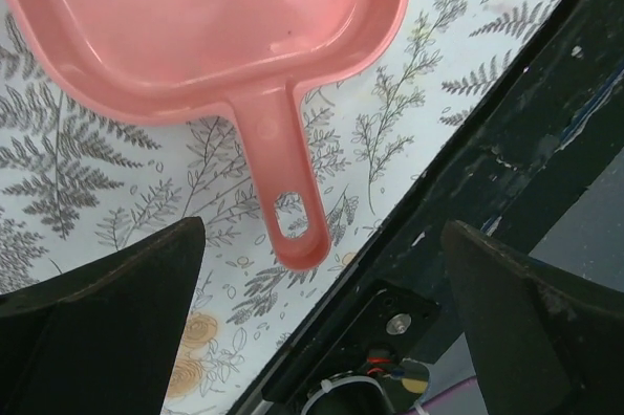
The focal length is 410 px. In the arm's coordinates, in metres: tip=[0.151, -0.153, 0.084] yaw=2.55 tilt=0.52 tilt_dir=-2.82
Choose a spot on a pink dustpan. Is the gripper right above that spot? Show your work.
Pink dustpan: at (164, 23)
Going straight down, the gripper lands at: (298, 185)
Error right in the picture: about -0.044 m
Error up in the picture: about 0.064 m
Picture right, in the arm's axes = (cos(yaw), sin(yaw)) = (cos(2.55), sin(2.55)) = (-0.830, 0.558)
Picture up, in the arm's axes = (-sin(yaw), cos(yaw)) = (-0.558, -0.830)
Move = error right * picture right + error up * picture up = -0.044 * (-0.830, 0.558) + 0.064 * (-0.558, -0.830) = (0.001, -0.078) m
New position = tip + move = (0.151, -0.153) + (0.001, -0.078) = (0.152, -0.231) m
Distance to move = sqrt(0.001^2 + (-0.078)^2) = 0.078 m
Lined up (within 0.02 m)? 0.078 >= 0.02, so no
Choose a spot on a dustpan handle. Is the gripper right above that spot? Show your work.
Dustpan handle: at (269, 123)
Going straight down, the gripper lands at: (298, 185)
Error right in the picture: about -0.010 m
Error up in the picture: about 0.027 m
Picture right, in the arm's axes = (cos(yaw), sin(yaw)) = (cos(2.55), sin(2.55)) = (-0.830, 0.558)
Picture up, in the arm's axes = (-sin(yaw), cos(yaw)) = (-0.558, -0.830)
Move = error right * picture right + error up * picture up = -0.010 * (-0.830, 0.558) + 0.027 * (-0.558, -0.830) = (-0.007, -0.028) m
New position = tip + move = (0.151, -0.153) + (-0.007, -0.028) = (0.144, -0.181) m
Distance to move = sqrt((-0.007)^2 + (-0.028)^2) = 0.029 m
Lined up (within 0.02 m)? 0.029 >= 0.02, so no
